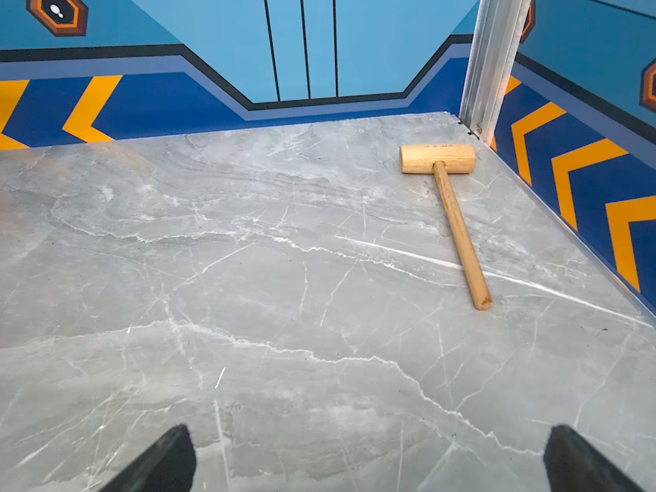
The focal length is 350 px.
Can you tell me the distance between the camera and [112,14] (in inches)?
14.37

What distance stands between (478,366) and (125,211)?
30.0 centimetres

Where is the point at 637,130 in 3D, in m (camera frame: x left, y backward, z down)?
(-0.264, -0.262, -0.092)

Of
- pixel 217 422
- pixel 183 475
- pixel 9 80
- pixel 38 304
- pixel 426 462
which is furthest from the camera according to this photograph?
pixel 9 80

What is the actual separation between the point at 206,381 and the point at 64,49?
35.8 centimetres

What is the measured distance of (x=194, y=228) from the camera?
0.298 meters

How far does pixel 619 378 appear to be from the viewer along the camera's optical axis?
0.184 meters

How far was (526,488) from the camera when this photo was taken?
153 mm

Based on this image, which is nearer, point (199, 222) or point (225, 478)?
point (225, 478)

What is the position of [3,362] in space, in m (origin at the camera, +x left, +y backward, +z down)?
(0.181, -0.224, 0.062)

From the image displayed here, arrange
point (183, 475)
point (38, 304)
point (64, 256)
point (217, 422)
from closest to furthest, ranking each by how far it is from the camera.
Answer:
1. point (183, 475)
2. point (217, 422)
3. point (38, 304)
4. point (64, 256)

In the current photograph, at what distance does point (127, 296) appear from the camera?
0.252 m

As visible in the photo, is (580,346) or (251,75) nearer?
(580,346)

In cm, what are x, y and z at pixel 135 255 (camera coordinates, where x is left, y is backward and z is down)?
(14.0, -27.9, 0.6)

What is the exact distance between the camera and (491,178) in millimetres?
332

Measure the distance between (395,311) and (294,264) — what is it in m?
0.083

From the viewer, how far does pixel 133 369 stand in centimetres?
21.4

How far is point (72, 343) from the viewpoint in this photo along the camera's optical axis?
22.9 cm

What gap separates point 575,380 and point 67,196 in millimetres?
416

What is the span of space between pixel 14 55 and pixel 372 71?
0.360 meters

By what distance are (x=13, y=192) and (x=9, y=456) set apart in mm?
241

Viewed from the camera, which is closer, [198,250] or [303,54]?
[198,250]

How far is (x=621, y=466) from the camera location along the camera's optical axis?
154 mm
